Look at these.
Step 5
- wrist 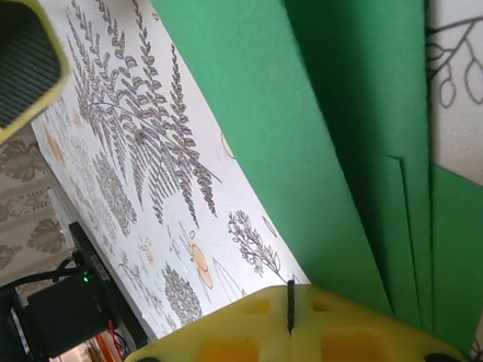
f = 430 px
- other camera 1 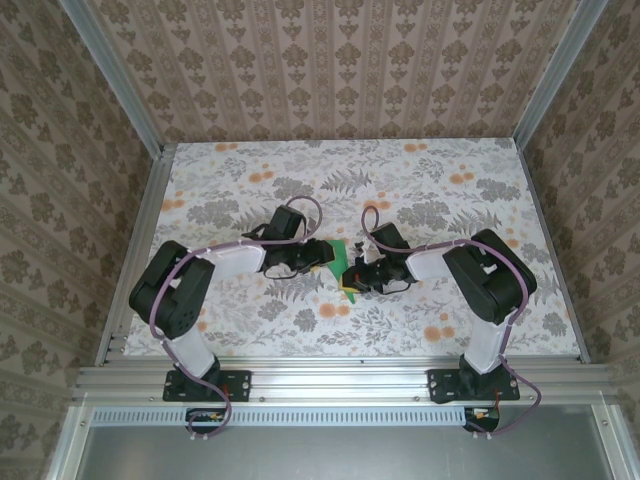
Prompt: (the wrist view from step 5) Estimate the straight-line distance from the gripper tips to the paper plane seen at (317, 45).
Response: roughly 5.8 centimetres

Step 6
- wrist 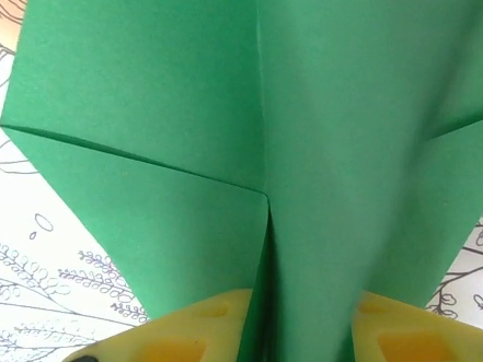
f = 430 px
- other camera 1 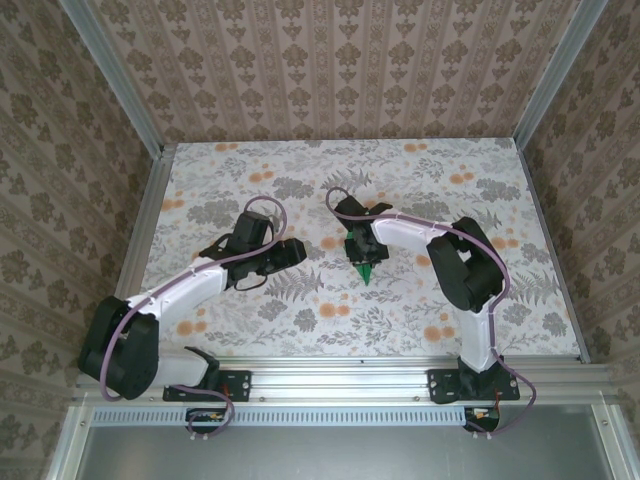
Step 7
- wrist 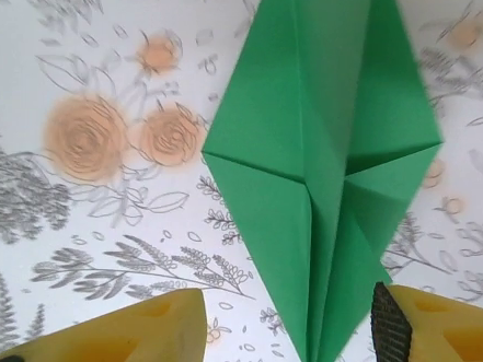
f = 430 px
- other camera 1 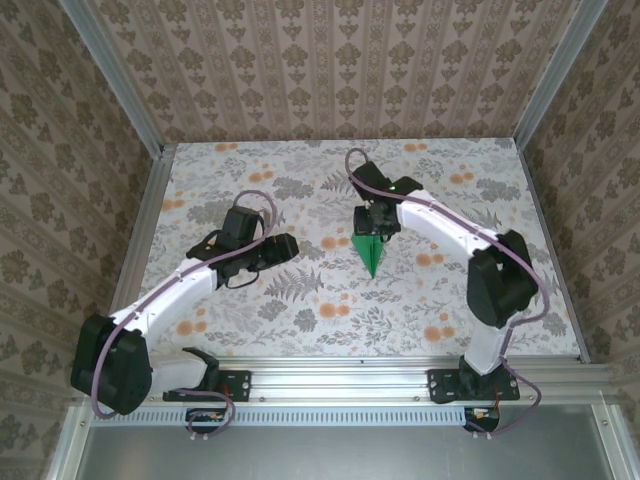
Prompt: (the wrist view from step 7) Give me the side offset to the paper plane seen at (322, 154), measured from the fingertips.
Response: 1.4 centimetres to the right

